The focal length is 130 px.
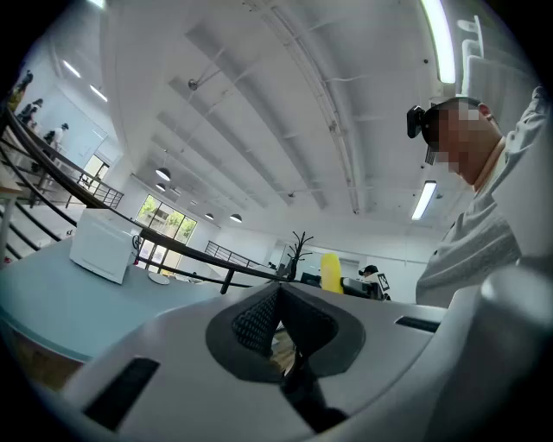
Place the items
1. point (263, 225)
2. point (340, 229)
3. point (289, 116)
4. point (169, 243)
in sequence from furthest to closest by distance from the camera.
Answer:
point (263, 225), point (340, 229), point (289, 116), point (169, 243)

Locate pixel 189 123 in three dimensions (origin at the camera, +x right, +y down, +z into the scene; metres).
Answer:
(-2.603, -2.852, 2.917)

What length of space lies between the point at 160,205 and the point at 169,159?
313.3 centimetres

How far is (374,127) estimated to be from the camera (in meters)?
1.62

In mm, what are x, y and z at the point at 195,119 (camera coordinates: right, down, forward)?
(-2263, -2784, 2734)

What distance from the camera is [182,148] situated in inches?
138.21

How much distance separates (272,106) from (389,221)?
436.6 centimetres

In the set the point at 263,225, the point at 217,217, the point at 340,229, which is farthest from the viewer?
the point at 217,217

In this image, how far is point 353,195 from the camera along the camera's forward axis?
3092mm

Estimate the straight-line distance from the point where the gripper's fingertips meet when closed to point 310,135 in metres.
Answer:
2.99

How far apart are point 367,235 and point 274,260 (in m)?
3.93

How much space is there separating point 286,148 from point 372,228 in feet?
11.23

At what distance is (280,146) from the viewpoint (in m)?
2.69

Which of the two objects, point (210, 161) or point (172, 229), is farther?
point (172, 229)

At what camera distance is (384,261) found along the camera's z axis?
308.4 centimetres

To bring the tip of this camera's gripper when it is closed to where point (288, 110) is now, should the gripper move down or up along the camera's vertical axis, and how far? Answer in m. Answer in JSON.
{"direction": "up", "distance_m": 2.140}

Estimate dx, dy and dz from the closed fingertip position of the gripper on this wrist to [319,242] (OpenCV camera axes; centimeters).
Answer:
(143.5, 72.6, 423.0)

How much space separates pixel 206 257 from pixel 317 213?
4338 millimetres

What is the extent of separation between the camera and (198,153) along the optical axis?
3.78 m

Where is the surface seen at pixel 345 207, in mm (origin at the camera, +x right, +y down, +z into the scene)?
(2304, -409, 4135)

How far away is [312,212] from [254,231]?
2.95 meters

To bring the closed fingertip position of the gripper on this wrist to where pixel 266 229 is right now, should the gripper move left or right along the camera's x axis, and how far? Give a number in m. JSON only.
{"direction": "left", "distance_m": 0.496}

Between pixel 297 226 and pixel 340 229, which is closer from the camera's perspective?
pixel 340 229

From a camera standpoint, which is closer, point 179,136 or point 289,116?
point 289,116

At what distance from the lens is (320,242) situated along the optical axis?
4.31m

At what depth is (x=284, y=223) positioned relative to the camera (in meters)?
5.48

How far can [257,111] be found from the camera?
204.5cm
